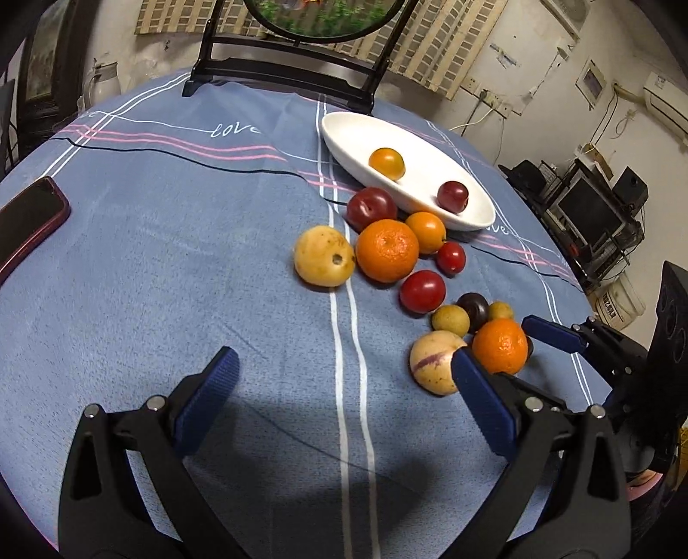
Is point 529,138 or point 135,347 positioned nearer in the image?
point 135,347

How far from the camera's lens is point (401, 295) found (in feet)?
0.59

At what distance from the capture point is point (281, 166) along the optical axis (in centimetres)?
22.1

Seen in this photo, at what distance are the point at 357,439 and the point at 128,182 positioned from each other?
0.25 m

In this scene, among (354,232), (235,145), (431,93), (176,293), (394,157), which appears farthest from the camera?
(431,93)

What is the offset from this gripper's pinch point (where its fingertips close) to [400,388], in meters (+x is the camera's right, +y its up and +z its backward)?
(0.033, -0.032, -0.008)

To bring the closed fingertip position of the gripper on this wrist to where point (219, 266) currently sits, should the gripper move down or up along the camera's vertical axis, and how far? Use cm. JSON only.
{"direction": "up", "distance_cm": 3.9}

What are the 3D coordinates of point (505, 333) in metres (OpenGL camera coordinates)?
(0.111, -0.042, -0.154)

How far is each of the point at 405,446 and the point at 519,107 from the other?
158.1 cm

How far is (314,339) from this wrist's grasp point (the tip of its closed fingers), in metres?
0.02

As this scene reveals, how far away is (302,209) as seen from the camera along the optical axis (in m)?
0.21

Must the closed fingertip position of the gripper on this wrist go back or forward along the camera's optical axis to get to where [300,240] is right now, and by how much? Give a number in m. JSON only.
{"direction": "forward", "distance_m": 0.023}

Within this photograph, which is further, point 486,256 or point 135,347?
point 486,256

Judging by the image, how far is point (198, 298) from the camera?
131 mm

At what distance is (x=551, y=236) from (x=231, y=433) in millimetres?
1336

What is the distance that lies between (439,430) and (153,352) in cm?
16.3

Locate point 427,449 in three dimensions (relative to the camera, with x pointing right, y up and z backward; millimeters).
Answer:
(47, -99, -120)

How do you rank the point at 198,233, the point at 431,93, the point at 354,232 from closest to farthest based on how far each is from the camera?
1. the point at 198,233
2. the point at 354,232
3. the point at 431,93

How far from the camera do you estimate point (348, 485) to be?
96 mm

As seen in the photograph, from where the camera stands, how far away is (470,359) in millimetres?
96

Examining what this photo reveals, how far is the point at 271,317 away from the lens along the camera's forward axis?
142 millimetres

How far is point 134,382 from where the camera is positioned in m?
0.09

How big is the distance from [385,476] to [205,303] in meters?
0.13

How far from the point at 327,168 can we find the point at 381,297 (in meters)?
0.17

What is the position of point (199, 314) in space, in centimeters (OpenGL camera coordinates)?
(-7.7, -2.2, -12.5)

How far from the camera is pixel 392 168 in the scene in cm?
26.4

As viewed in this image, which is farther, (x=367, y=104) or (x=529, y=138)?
(x=529, y=138)
